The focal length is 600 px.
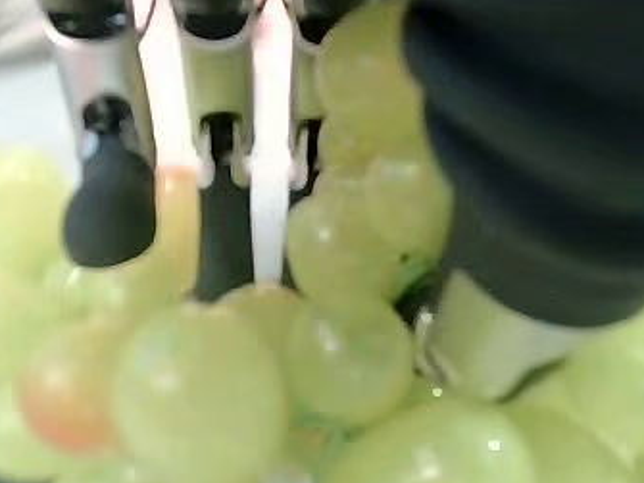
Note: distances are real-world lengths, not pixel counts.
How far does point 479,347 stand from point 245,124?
8.4 cm

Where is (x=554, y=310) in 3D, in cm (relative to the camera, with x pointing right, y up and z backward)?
(2.8, -0.9, -7.7)

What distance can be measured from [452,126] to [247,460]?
5.4 centimetres

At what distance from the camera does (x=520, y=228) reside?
67 millimetres

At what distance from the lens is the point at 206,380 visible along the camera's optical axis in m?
0.082

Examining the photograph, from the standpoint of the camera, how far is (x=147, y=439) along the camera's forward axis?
8.0cm

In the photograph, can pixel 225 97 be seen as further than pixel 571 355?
Yes

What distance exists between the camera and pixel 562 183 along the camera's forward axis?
6.2 cm

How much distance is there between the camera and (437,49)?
6.5cm

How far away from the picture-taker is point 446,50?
6.4 centimetres

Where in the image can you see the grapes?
(335, 470)

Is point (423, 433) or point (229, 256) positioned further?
point (229, 256)

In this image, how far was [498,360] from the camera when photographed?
89 mm

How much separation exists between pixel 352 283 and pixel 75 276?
64mm

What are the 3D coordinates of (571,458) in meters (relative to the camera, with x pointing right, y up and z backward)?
(0.038, -0.033, -0.094)

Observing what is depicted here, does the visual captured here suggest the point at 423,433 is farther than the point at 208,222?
No

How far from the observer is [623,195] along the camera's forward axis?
0.194 feet

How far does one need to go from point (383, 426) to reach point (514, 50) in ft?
0.185
